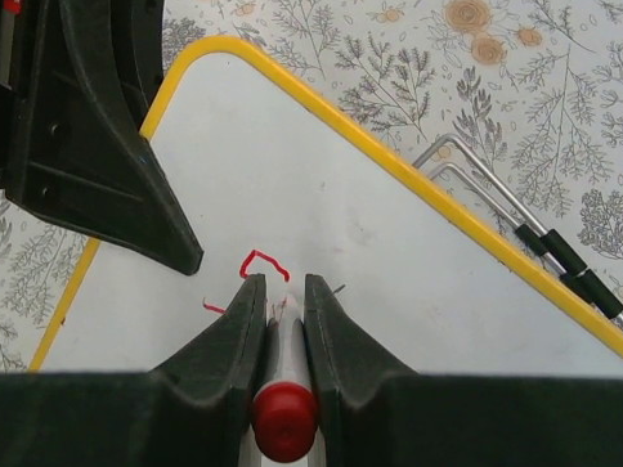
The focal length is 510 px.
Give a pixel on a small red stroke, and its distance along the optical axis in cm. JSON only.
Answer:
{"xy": [276, 264], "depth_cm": 20.1}

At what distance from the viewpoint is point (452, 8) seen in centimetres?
44.6

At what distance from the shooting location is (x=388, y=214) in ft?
0.583

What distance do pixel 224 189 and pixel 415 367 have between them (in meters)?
0.099

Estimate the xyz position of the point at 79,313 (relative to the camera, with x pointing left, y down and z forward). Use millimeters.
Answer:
(116, 40, 249)

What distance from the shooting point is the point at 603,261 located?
1.232 ft

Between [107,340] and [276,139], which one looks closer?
[276,139]

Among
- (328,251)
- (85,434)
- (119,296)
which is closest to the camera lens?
(85,434)

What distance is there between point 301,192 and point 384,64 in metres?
0.284

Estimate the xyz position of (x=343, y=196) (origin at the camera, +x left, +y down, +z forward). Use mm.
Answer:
(-11, -13, 182)

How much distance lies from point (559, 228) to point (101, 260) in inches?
12.67

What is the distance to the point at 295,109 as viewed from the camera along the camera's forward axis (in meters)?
0.178

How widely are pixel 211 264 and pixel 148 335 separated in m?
0.054

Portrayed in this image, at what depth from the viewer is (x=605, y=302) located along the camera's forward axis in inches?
10.51

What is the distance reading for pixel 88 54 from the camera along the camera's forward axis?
0.595ft

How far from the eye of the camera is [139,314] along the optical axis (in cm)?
23.4

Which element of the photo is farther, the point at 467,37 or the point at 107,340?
the point at 467,37

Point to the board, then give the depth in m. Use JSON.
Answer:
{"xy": [421, 292], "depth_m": 0.181}

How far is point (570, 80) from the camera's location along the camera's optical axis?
0.421 meters
